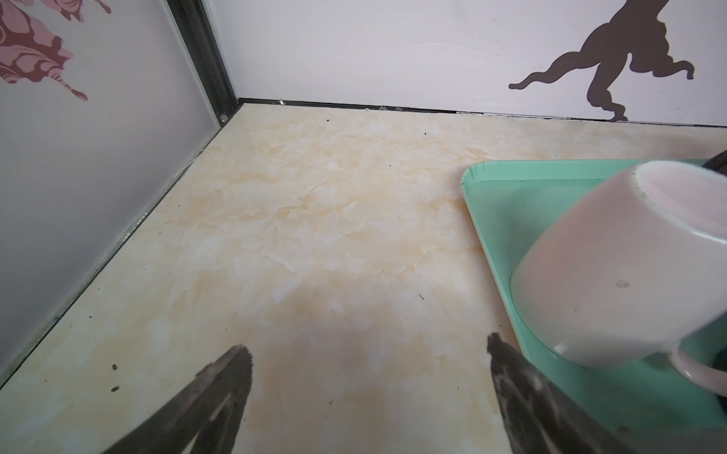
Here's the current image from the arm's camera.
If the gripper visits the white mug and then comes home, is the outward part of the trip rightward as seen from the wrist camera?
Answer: yes
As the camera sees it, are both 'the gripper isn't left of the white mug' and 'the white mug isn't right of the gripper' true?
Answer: no
